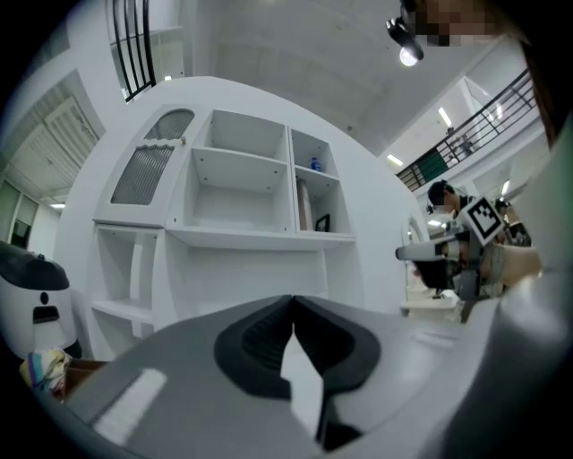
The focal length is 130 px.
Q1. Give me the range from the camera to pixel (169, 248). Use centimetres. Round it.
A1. 34 centimetres.

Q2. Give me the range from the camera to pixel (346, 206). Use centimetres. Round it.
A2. 62 centimetres.

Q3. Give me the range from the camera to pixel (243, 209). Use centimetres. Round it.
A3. 68 centimetres.

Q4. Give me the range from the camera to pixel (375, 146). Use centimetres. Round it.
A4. 387 centimetres.

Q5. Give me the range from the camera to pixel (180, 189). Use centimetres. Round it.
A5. 39 centimetres.

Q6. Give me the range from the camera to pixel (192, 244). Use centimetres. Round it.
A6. 49 centimetres.

